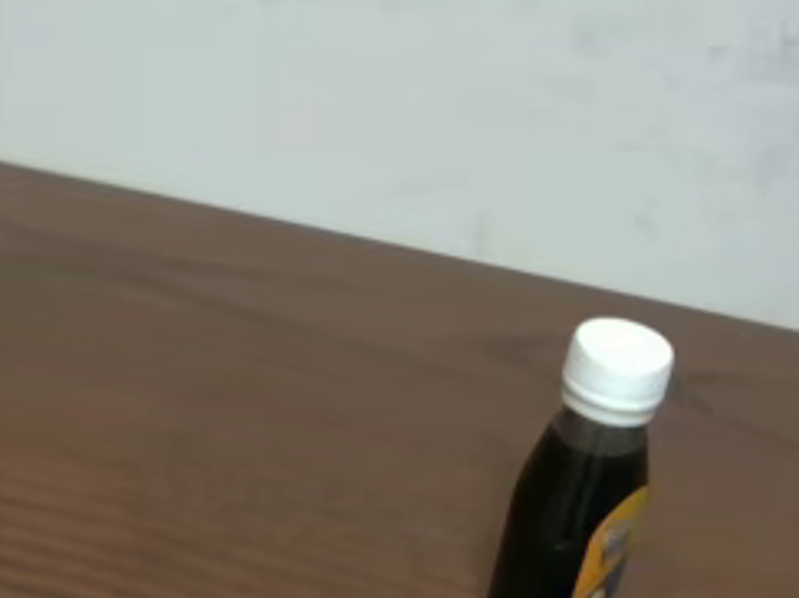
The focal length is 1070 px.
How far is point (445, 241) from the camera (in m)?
0.60
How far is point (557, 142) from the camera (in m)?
0.56
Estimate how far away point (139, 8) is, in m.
0.57
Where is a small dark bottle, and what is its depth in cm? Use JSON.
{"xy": [580, 491], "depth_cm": 32.0}
